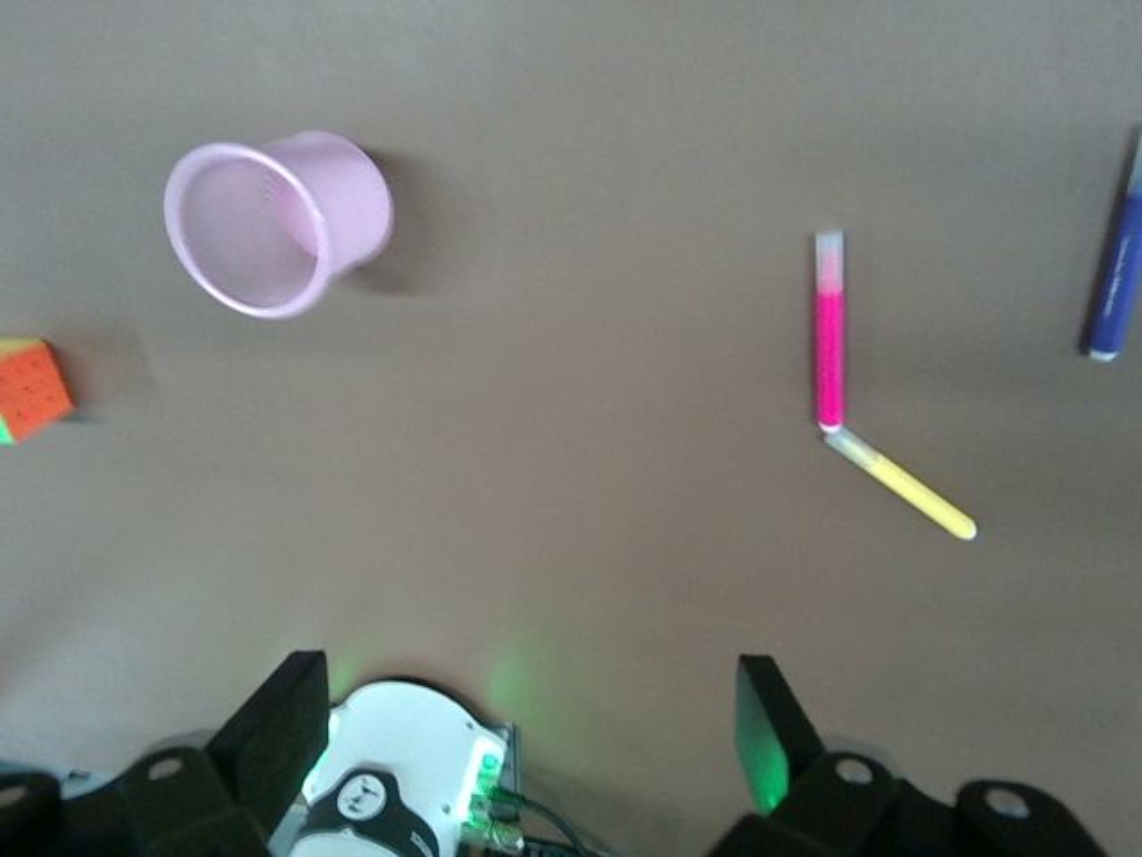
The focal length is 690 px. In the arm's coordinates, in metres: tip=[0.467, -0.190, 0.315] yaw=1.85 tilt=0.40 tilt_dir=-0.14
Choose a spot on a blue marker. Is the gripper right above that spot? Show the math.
Blue marker: pixel (1116, 302)
Going straight down, the gripper lands at: (641, 318)
Error right in the image ≈ 0.273 m
Error up in the image ≈ 0.020 m
Image right, in the arm's axes = (cos(yaw), sin(yaw)) = (cos(1.85), sin(1.85)) = (-0.276, 0.961)
Image up, in the arm's axes = (-sin(yaw), cos(yaw)) = (-0.961, -0.276)
Move = error right × image right + error up × image up = 0.273 × (-0.276, 0.961) + 0.020 × (-0.961, -0.276) = (-0.095, 0.257) m
New position = tip + move = (0.467, -0.190) + (-0.095, 0.257) = (0.372, 0.067) m
Distance to move = √((-0.095)² + 0.257²) = 0.274 m
Lined up (within 0.02 m)? 0.274 ≥ 0.02, so no
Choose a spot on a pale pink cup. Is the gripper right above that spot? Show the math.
Pale pink cup: pixel (268, 222)
Going straight down, the gripper lands at: (641, 318)
Error right in the image ≈ -0.240 m
Error up in the image ≈ 0.063 m
Image right, in the arm's axes = (cos(yaw), sin(yaw)) = (cos(1.85), sin(1.85)) = (-0.276, 0.961)
Image up, in the arm's axes = (-sin(yaw), cos(yaw)) = (-0.961, -0.276)
Move = error right × image right + error up × image up = -0.240 × (-0.276, 0.961) + 0.063 × (-0.961, -0.276) = (0.006, -0.248) m
New position = tip + move = (0.467, -0.190) + (0.006, -0.248) = (0.473, -0.438) m
Distance to move = √(0.006² + (-0.248)²) = 0.248 m
Lined up (within 0.02 m)? 0.248 ≥ 0.02, so no
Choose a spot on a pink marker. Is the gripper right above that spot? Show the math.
Pink marker: pixel (830, 241)
Going straight down, the gripper lands at: (641, 318)
Error right in the image ≈ 0.111 m
Error up in the image ≈ 0.051 m
Image right, in the arm's axes = (cos(yaw), sin(yaw)) = (cos(1.85), sin(1.85)) = (-0.276, 0.961)
Image up, in the arm's axes = (-sin(yaw), cos(yaw)) = (-0.961, -0.276)
Move = error right × image right + error up × image up = 0.111 × (-0.276, 0.961) + 0.051 × (-0.961, -0.276) = (-0.080, 0.093) m
New position = tip + move = (0.467, -0.190) + (-0.080, 0.093) = (0.387, -0.097) m
Distance to move = √((-0.080)² + 0.093²) = 0.123 m
Lined up (within 0.02 m)? 0.123 ≥ 0.02, so no
